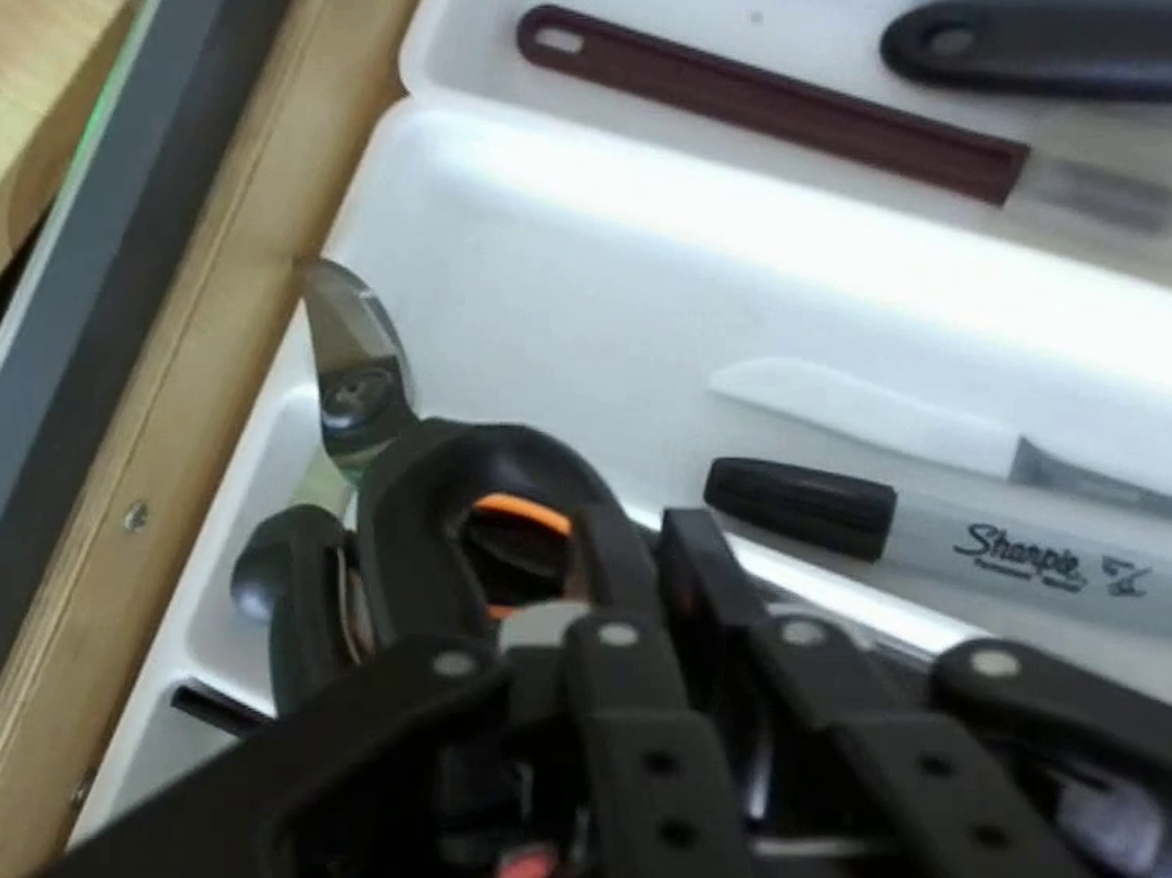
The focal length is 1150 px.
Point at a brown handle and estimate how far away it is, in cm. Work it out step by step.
Location: (574, 44)
Opposite edges: (518, 25), (1017, 177)
Size in the image = √((1017 − 518)² + (177 − 25)²) = 522 px
Actual size ≈ 15.5 cm
Depth = focal length × actual size ÷ size in the image = 1150 × 15.5 ÷ 522 = 34.1 cm
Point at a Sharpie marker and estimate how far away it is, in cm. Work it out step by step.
Location: (1070, 574)
Opposite edges: (967, 586), (987, 511)
Size in the image = √((987 − 967)² + (586 − 511)²) = 78 px
Actual size ≈ 2.1 cm
Depth = focal length × actual size ÷ size in the image = 1150 × 2.1 ÷ 78 = 31.0 cm
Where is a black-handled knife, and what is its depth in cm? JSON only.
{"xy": [1091, 44], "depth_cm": 31.1}
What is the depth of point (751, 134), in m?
0.355
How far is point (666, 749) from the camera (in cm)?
10.1
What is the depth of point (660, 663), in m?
0.124
